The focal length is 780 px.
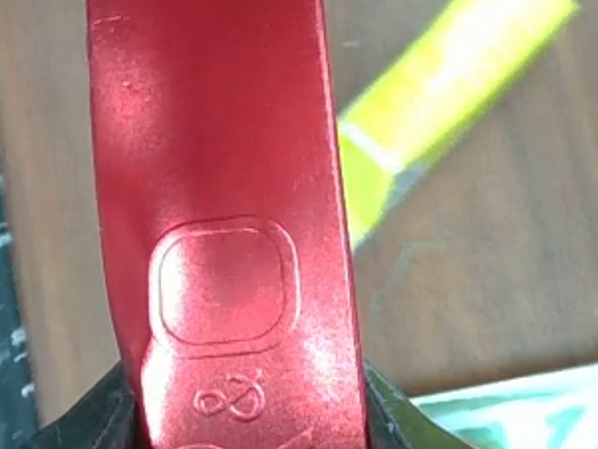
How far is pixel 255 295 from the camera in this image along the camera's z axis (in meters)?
0.116

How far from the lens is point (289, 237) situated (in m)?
0.118

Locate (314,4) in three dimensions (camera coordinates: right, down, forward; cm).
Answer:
(0.2, -3.5, 12.8)

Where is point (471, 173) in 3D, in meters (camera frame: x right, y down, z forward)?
(0.069, -0.020, 0.318)

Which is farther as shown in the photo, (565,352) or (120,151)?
(565,352)

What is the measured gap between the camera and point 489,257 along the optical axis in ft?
1.036

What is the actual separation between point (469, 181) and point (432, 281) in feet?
0.139

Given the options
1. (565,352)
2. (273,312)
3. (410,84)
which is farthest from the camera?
(565,352)

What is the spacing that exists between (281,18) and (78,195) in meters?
0.223

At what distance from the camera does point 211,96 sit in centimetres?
12.5

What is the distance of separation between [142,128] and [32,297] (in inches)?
9.00

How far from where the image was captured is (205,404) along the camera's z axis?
4.39 inches

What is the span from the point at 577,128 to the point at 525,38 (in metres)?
0.054

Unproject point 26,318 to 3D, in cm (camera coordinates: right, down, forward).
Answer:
(-11.7, 4.1, 32.9)

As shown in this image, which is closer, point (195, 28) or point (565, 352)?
point (195, 28)

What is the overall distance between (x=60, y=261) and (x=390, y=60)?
0.161 meters

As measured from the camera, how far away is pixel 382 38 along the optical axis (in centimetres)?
32.4

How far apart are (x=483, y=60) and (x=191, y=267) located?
0.191m

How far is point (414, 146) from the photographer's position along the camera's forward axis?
279 mm

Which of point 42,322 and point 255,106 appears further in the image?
point 42,322

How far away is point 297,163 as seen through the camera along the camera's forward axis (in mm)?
121

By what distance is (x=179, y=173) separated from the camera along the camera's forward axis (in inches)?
4.79

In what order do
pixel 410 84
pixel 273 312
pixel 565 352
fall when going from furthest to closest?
1. pixel 565 352
2. pixel 410 84
3. pixel 273 312
